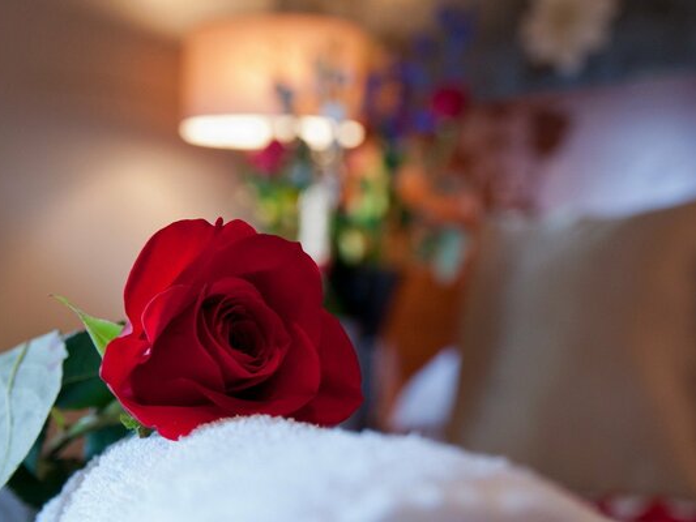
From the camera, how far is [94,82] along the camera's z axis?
3.82ft

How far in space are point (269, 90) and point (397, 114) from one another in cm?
38

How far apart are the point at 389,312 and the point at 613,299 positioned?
38.1 inches

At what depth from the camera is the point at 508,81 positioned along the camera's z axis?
246 cm

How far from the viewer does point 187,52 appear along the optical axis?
1.77 m

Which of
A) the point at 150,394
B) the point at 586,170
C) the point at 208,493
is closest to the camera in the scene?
the point at 208,493

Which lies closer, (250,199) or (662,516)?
(662,516)

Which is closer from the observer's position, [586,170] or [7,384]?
[7,384]

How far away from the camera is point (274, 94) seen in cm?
193

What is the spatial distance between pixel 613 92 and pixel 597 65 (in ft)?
0.28

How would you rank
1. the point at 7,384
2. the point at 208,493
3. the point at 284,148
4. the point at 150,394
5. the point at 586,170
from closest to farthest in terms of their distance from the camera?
the point at 208,493 < the point at 150,394 < the point at 7,384 < the point at 284,148 < the point at 586,170

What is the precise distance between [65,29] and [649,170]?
163 cm

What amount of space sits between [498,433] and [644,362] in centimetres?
24

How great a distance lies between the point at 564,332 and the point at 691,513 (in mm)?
304

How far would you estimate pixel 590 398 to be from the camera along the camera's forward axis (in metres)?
1.17

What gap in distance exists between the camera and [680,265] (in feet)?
3.90

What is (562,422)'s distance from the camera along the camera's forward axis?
119 centimetres

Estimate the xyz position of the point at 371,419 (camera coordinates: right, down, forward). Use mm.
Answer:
(51, 344, 1847)

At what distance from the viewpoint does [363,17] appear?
2.74m

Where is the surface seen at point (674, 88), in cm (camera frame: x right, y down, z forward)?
(83, -44, 217)

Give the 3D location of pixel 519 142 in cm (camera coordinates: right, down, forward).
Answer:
(49, -34, 246)

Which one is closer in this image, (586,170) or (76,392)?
(76,392)

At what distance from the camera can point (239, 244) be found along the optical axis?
0.94 ft
